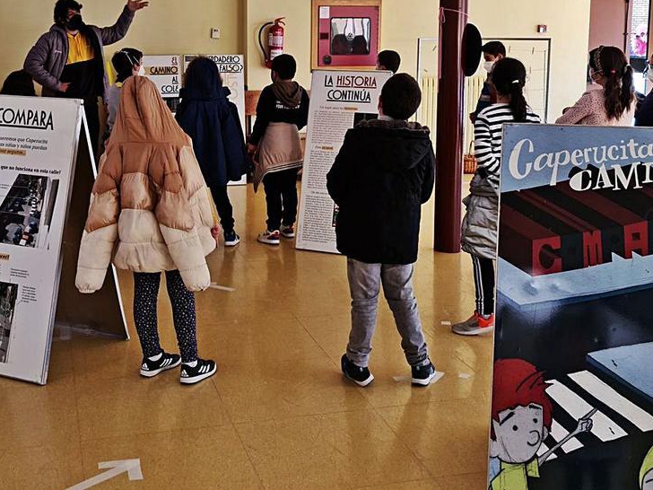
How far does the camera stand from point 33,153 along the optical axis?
182 inches

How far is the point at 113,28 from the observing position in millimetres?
7473

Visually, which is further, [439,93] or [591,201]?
[439,93]

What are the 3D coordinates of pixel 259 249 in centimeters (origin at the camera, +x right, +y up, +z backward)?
(-50, -3, -742)

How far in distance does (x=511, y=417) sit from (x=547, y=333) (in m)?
0.31

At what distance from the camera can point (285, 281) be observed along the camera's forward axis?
21.1 ft

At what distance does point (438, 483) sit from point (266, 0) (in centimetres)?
791

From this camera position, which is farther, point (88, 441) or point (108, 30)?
point (108, 30)

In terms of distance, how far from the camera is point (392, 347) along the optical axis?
16.8 ft

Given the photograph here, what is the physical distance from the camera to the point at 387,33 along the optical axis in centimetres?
1125

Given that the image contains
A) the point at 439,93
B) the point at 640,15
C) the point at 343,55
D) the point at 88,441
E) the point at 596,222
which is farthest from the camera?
the point at 640,15

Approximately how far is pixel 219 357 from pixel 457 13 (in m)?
3.30

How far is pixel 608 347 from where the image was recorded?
3193mm

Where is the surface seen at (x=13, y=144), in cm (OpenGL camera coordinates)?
(-148, 48, -468)

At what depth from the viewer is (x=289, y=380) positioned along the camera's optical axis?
462 centimetres

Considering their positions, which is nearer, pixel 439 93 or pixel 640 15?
pixel 439 93

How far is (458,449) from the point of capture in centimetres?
387

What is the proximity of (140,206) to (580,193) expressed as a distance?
6.43ft

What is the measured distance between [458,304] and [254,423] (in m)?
2.13

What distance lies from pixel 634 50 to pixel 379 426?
10.3 meters

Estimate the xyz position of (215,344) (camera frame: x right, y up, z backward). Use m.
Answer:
(-0.58, -0.52, -5.16)

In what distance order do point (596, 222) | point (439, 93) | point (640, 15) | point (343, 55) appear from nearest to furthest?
point (596, 222), point (439, 93), point (343, 55), point (640, 15)

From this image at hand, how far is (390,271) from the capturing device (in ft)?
14.2
